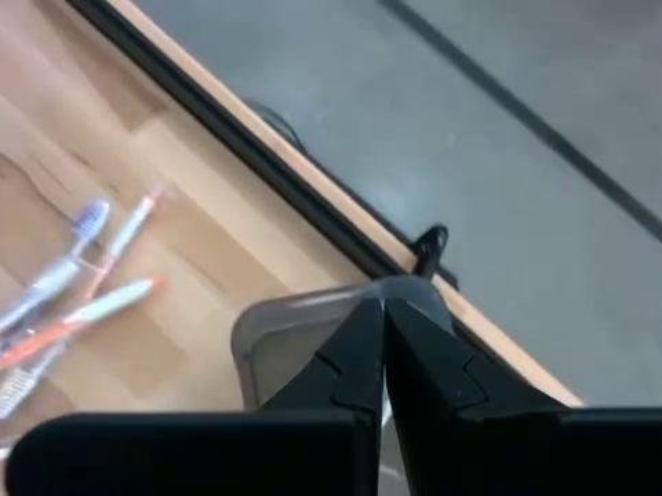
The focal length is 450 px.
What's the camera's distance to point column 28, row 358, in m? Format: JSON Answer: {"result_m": 0.301}
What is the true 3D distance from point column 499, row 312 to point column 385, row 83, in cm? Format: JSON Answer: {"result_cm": 82.2}
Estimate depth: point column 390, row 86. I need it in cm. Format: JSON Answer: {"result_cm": 148.5}
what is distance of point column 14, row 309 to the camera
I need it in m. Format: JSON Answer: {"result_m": 0.320}
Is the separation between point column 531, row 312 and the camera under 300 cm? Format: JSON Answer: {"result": true}
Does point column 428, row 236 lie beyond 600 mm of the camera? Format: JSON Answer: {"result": false}
